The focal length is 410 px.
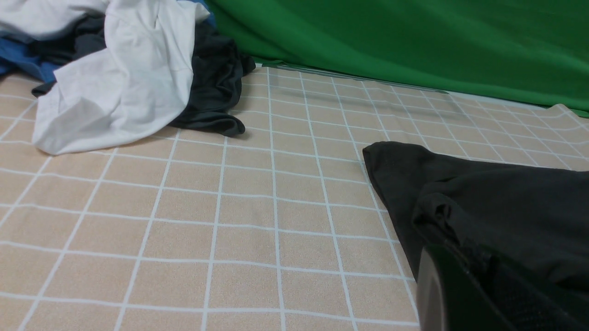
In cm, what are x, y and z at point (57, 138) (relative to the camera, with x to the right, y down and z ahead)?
(-20.1, -2.7, 35.3)

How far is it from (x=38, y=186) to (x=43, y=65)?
0.208 m

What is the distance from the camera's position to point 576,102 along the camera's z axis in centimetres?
70.3

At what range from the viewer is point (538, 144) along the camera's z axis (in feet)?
1.861

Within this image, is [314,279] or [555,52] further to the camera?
[555,52]

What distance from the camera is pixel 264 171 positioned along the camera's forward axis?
0.391m

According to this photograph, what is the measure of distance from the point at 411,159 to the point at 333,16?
28.6 centimetres

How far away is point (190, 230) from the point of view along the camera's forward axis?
310 mm

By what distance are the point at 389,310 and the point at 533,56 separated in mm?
559

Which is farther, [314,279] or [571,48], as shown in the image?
[571,48]

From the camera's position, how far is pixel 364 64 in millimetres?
634

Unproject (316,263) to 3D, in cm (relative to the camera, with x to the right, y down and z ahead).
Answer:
(1.5, 6.9, 30.7)

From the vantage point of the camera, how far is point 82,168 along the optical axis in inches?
13.51

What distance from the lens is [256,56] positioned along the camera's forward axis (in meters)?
0.629

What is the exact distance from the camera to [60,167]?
34.0 cm

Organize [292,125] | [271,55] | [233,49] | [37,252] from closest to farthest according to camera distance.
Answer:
[37,252], [292,125], [233,49], [271,55]

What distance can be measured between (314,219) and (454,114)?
345 mm

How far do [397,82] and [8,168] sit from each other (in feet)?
1.718

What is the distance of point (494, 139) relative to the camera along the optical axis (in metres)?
0.553

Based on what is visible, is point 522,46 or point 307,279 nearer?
point 307,279

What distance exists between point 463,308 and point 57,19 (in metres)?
0.507

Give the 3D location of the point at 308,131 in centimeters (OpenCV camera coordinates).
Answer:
(1.4, -4.5, 47.4)

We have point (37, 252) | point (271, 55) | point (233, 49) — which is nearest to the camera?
point (37, 252)
